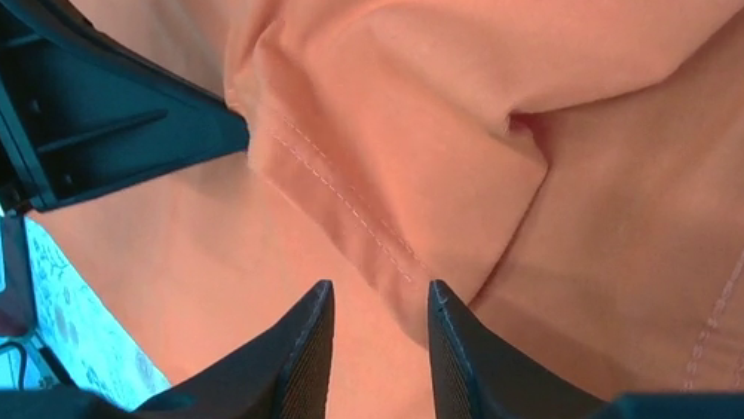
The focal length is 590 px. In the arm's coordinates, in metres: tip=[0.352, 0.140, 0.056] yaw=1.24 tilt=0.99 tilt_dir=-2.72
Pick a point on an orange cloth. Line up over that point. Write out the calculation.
Orange cloth: pixel (548, 83)
Spot straight below the gripper: (459, 266)
Offset right in the image ~ 0.025 m
Offset up in the image ~ 0.052 m
Image right, in the arm's axes = (cos(yaw), sin(yaw)) = (cos(1.24), sin(1.24)) = (0.325, 0.946)
Image up, in the arm's axes = (-sin(yaw), cos(yaw)) = (-0.946, 0.325)
Move = offset right * image right + offset up * image up = 0.025 * (0.325, 0.946) + 0.052 * (-0.946, 0.325) = (-0.041, 0.041) m
Goal = tip + move = (0.352, 0.140) + (-0.041, 0.041) = (0.311, 0.181) m
Length of the move = sqrt((-0.041)**2 + 0.041**2) = 0.058 m
Already lined up (within 0.02 m)? 0.058 >= 0.02, so no
